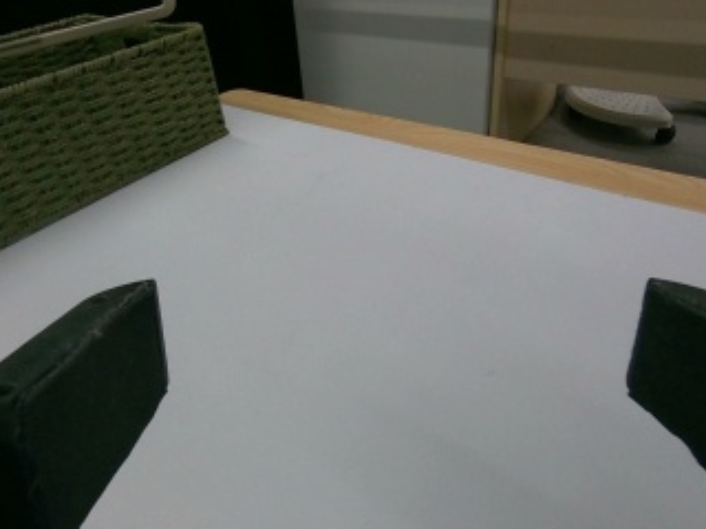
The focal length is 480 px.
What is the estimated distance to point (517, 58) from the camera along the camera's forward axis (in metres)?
1.414

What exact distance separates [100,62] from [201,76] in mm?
110

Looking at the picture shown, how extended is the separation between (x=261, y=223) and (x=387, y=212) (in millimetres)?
107

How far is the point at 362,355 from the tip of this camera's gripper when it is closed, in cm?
18.0

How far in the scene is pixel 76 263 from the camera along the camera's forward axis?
392 mm

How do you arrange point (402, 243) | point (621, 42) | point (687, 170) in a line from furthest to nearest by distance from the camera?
1. point (687, 170)
2. point (621, 42)
3. point (402, 243)

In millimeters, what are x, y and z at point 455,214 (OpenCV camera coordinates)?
(83, -40, 391)

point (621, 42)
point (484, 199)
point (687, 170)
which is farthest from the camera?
point (687, 170)

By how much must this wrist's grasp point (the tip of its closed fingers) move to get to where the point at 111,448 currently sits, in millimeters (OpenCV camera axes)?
(-46, 22, -39)

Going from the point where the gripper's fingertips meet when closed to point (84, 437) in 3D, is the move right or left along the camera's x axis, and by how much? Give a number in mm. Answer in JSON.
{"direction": "left", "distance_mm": 46}

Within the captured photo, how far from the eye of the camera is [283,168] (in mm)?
486

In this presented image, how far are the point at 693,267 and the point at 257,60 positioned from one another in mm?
1413

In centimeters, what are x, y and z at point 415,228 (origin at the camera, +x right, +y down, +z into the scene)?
(5.0, -2.9, 38.2)

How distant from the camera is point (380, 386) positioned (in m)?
0.267

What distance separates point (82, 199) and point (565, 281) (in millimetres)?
430

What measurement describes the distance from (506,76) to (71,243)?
138.6 centimetres

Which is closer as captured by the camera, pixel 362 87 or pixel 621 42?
pixel 621 42

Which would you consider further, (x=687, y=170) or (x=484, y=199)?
(x=687, y=170)

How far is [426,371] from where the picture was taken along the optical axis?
0.892 feet

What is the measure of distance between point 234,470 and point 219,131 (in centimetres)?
42.5

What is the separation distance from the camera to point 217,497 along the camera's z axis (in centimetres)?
22.7

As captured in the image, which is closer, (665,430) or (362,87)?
(665,430)

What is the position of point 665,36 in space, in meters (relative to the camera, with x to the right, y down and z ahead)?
(0.765, -0.560, 1.167)

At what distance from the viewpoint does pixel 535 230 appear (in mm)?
364

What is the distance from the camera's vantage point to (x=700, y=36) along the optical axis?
112.5 cm

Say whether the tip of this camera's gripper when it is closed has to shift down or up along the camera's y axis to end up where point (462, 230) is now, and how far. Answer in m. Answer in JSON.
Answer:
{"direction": "up", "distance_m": 0.033}

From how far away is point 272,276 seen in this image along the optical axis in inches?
13.91
